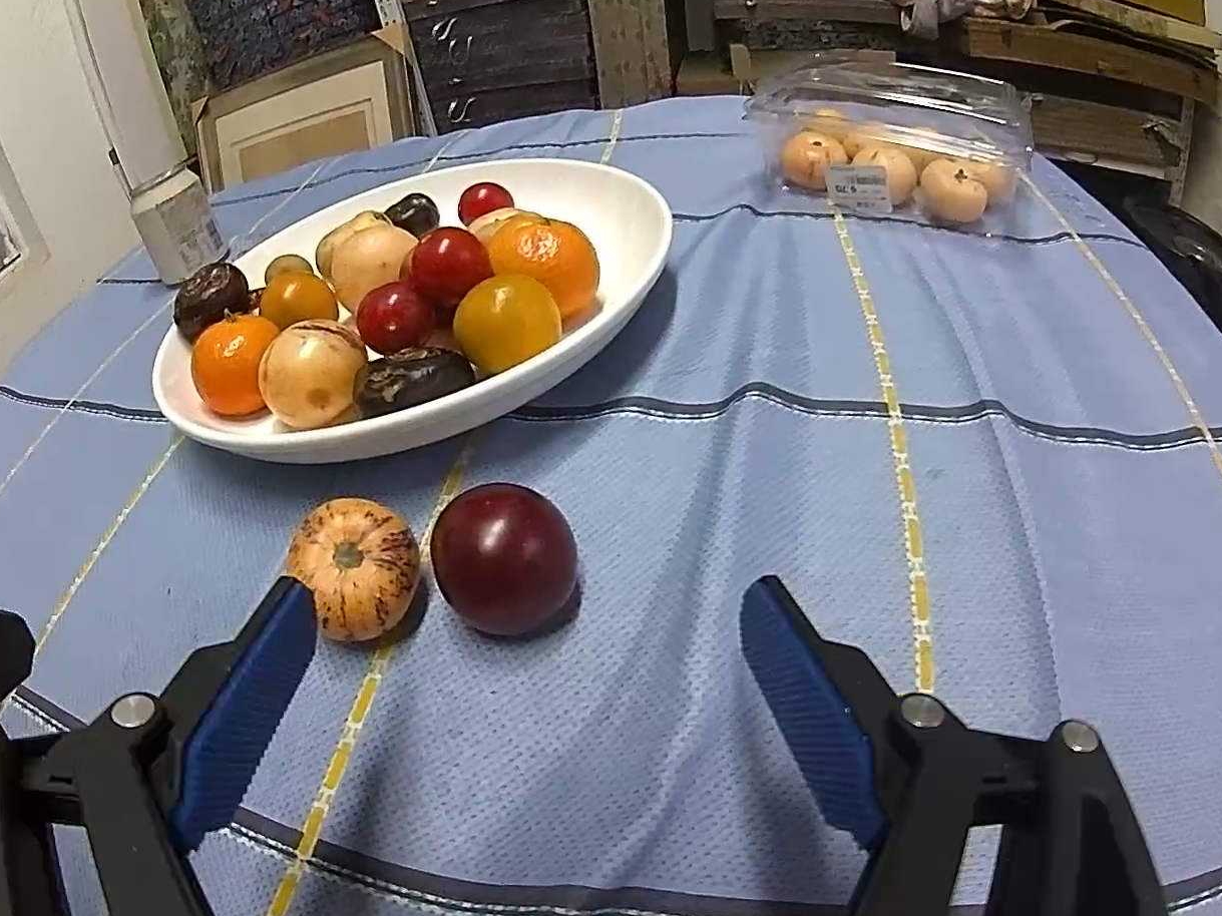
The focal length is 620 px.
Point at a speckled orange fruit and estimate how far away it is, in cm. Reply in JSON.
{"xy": [352, 568], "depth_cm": 15.8}
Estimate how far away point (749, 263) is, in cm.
28.2
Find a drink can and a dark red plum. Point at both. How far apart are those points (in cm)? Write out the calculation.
Drink can: pixel (172, 232), depth ≈ 41.5 cm
Dark red plum: pixel (503, 557), depth ≈ 14.5 cm
Gap in the image plane ≈ 33.1 cm
Depth gap = 41.5 - 14.5 = 27.0 cm
Straight-line distance = sqrt(gap in the image plane^2 + depth gap^2) = sqrt(33.1^2 + 27.0^2) = 42.7 cm
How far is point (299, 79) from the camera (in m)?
1.221
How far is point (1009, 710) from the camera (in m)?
0.108
